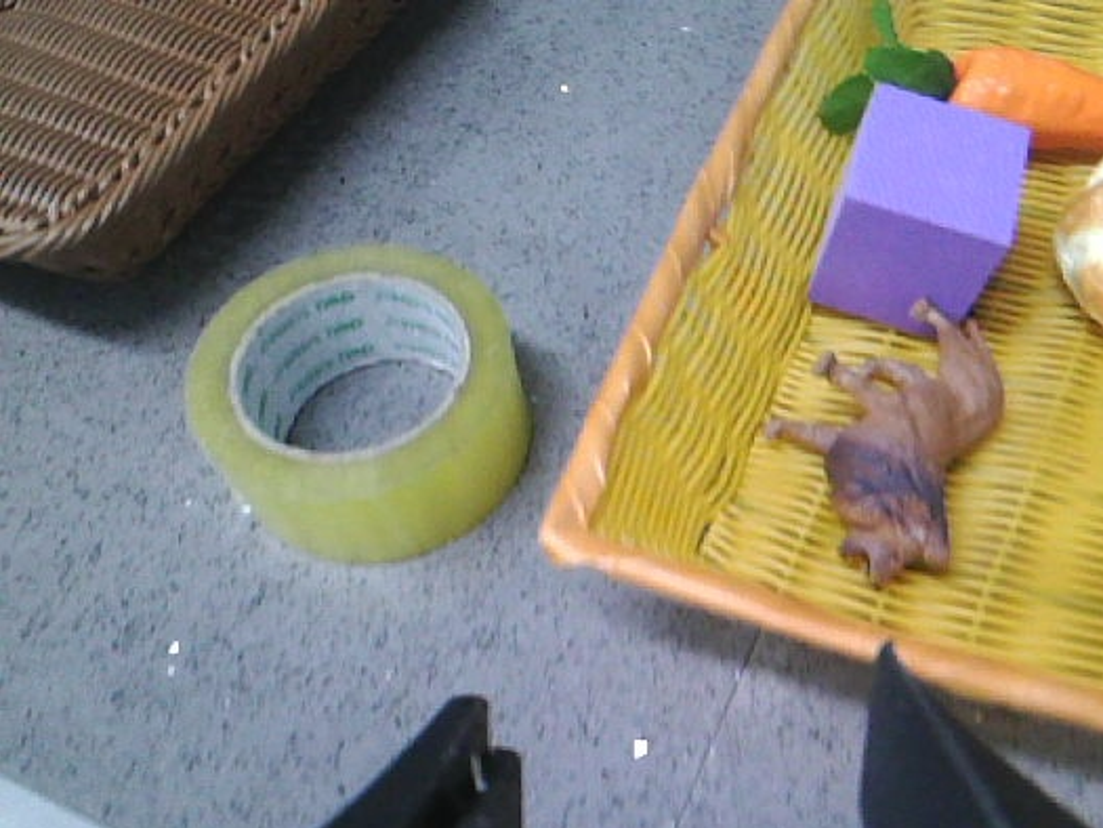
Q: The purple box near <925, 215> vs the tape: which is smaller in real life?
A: purple box
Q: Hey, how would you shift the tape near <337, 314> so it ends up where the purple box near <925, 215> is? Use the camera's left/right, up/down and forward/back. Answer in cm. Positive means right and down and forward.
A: [+21.2, -2.9, -3.3]
